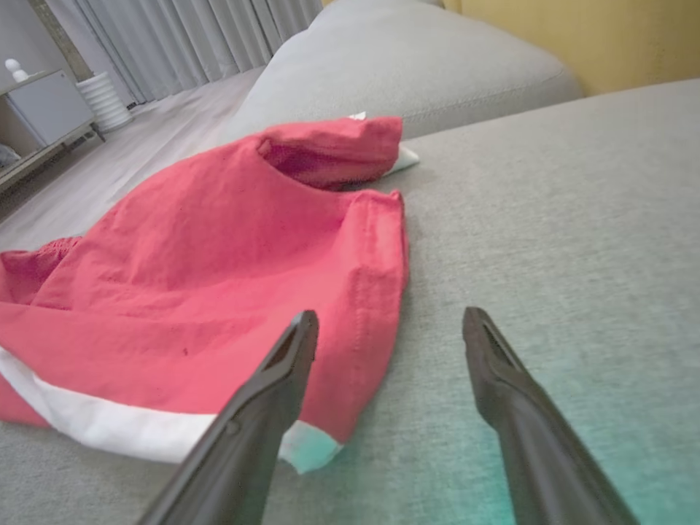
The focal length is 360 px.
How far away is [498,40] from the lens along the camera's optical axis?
0.574 m

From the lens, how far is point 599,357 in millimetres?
116

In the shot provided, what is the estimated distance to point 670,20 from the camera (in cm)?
35.6

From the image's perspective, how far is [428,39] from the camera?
2.122ft

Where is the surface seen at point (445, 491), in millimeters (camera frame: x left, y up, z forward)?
(-29, -69, 101)

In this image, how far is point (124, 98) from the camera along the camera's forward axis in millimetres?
3305

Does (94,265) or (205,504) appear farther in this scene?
(94,265)

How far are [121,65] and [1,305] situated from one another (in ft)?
12.859

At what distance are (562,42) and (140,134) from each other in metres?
2.623

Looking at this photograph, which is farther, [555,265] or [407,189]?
[407,189]

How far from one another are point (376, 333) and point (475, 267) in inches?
2.48

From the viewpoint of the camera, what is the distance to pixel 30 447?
0.165 m

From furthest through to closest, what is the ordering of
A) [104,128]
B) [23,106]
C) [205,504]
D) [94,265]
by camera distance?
1. [104,128]
2. [23,106]
3. [94,265]
4. [205,504]

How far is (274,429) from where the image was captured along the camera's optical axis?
0.077m

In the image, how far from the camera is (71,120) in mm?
2398

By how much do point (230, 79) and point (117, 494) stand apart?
3544 mm

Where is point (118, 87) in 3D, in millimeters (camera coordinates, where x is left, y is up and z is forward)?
(1910, 1448, 3232)

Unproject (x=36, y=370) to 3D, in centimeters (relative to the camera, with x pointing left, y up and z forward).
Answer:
(13.2, -4.6, 15.6)

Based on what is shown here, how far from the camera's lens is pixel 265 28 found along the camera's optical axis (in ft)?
10.224

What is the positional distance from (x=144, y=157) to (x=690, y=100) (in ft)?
7.477

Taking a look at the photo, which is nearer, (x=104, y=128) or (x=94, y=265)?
(x=94, y=265)

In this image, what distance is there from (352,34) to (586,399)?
0.951m

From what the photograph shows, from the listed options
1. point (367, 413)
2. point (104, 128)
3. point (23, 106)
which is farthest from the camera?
point (104, 128)
